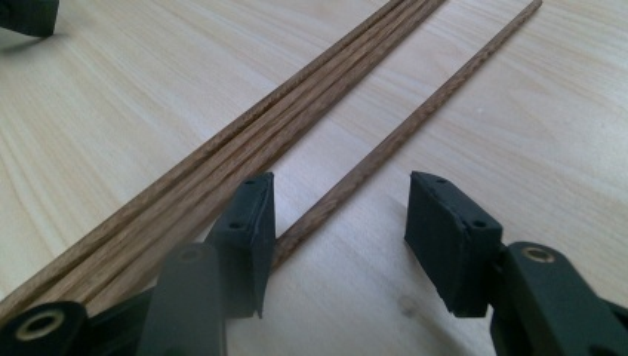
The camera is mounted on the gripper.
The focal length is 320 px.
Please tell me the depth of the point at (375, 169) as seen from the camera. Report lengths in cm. 12.1 cm
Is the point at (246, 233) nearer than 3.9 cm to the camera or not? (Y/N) N
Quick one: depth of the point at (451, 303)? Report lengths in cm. 7.1 cm
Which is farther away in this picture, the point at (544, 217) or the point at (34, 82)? the point at (34, 82)
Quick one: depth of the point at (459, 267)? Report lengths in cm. 6.9 cm
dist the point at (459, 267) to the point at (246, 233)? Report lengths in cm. 4.6 cm
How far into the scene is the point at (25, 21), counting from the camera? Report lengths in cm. 16.6 cm
